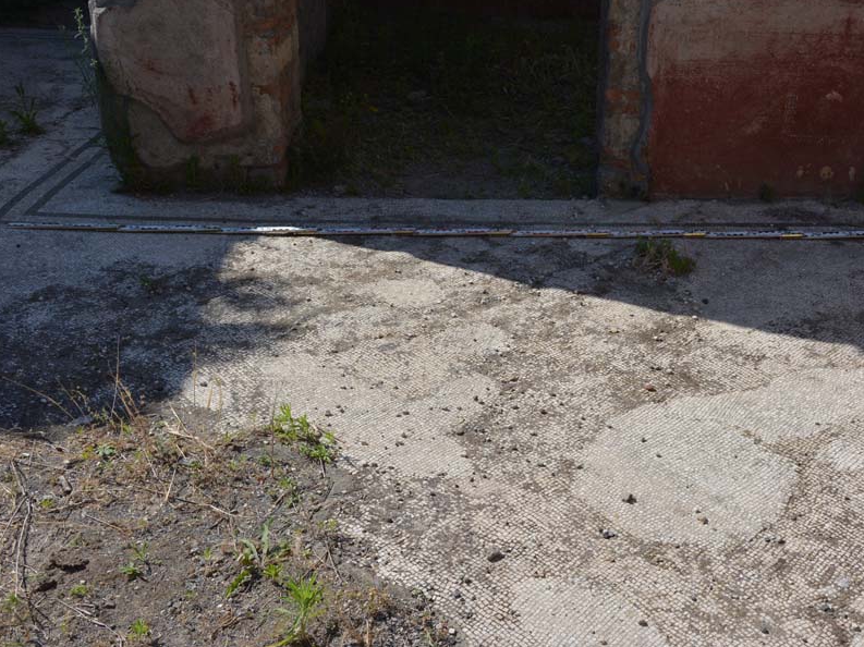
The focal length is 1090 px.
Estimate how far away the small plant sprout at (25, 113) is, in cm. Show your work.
Edges: (18, 83), (31, 136)
Real size ≈ 27.8 cm
Size in the image = √((31 − 18)² + (136 − 83)²) = 55 px
Depth = focal length × real size ÷ size in the image = 1090 × 27.8 ÷ 55 = 550.9 cm
